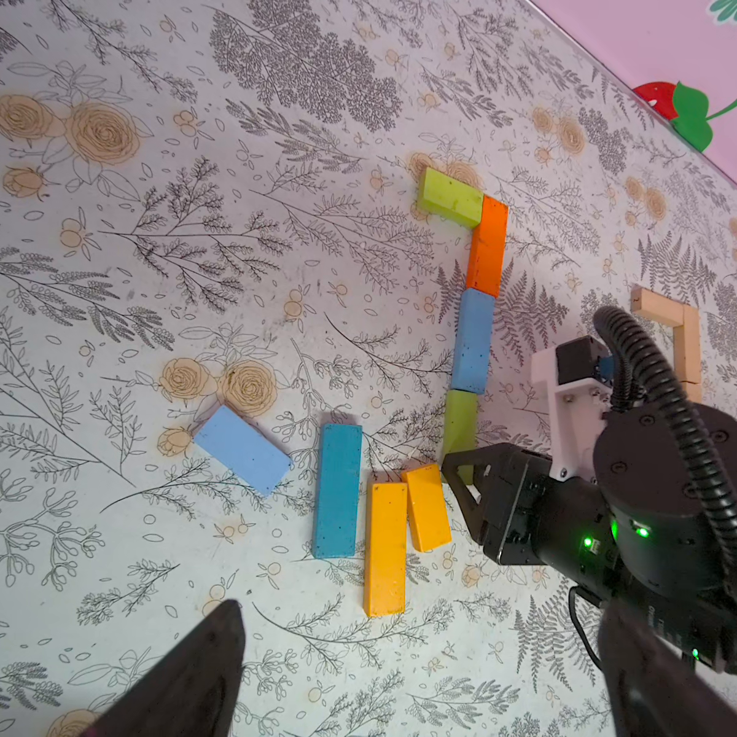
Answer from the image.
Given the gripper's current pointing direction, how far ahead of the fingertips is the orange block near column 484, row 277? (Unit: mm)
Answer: 312
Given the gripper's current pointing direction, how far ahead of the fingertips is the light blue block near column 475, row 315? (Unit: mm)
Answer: 289
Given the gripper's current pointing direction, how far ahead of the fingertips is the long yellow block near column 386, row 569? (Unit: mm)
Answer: 153
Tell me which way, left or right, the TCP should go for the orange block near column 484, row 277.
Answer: right
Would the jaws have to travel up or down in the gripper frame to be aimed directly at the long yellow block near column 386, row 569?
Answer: down
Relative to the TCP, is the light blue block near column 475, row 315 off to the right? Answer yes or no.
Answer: Yes
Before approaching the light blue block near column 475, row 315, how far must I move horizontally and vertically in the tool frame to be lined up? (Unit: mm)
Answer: right by 44, down by 28
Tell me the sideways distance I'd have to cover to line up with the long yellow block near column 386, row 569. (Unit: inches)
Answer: left by 1.2
